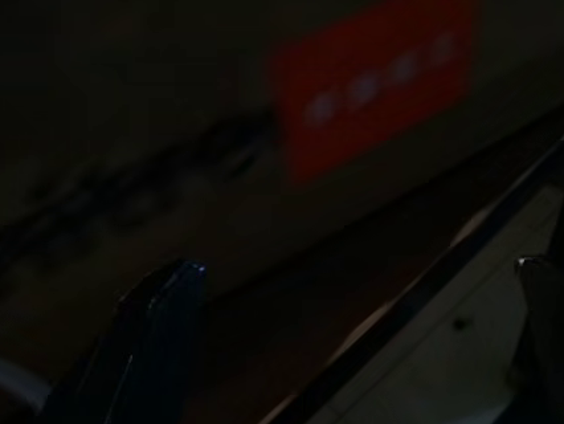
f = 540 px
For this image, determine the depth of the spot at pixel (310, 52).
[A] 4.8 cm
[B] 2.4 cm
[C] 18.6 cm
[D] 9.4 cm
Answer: [C]
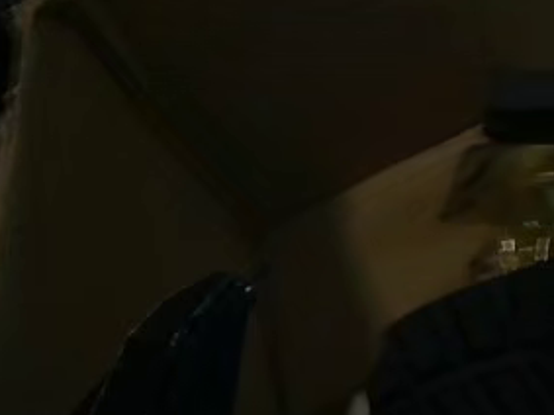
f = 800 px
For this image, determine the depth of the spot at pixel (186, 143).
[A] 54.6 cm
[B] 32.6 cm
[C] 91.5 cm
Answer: [B]
